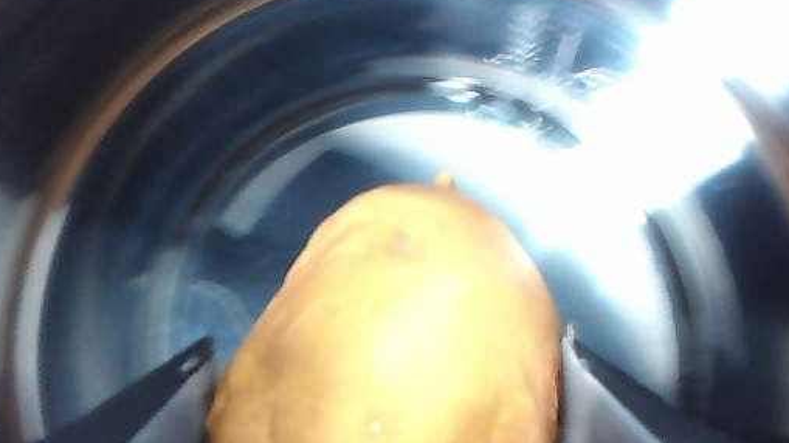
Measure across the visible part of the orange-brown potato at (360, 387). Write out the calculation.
Real size ≈ 5.8 cm
Edge pixels: (223, 383), (557, 394)
Size in pixels = √((557 − 223)² + (394 − 383)²) = 334 px
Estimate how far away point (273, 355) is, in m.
0.12
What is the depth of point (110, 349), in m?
0.17
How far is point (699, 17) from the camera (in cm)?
14.0
